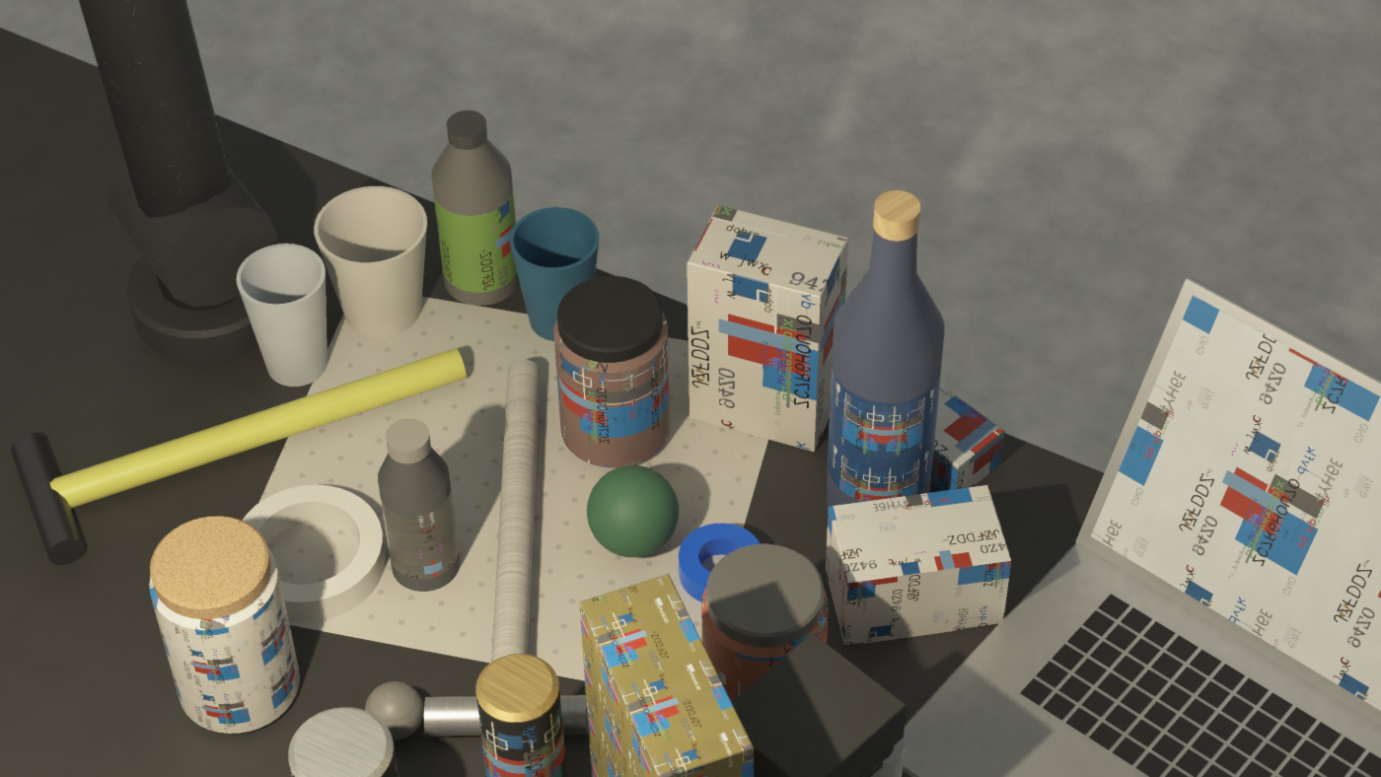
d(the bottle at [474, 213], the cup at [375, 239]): 10 cm
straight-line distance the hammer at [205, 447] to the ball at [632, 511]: 34 cm
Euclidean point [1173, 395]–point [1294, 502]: 11 cm
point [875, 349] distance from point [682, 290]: 155 cm
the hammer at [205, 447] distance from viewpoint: 192 cm
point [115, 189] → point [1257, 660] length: 91 cm
